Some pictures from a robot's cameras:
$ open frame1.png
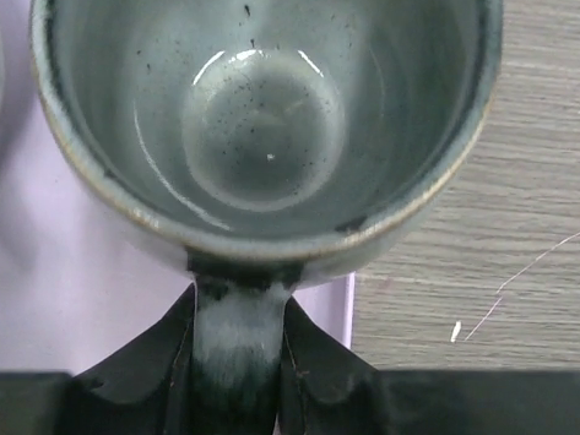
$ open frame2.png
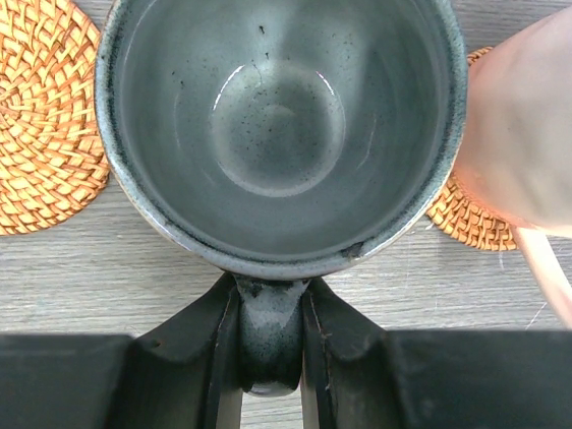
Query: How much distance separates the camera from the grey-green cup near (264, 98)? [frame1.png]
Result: 13.4 centimetres
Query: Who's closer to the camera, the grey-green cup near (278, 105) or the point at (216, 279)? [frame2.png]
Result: the grey-green cup near (278, 105)
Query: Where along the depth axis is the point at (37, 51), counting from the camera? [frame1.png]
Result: 7.9 centimetres
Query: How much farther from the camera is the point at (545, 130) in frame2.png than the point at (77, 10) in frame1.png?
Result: 3.1 centimetres
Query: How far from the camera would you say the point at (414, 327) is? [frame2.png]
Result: 20.5 centimetres
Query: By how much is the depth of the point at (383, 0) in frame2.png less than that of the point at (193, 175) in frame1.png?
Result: 3.3 centimetres
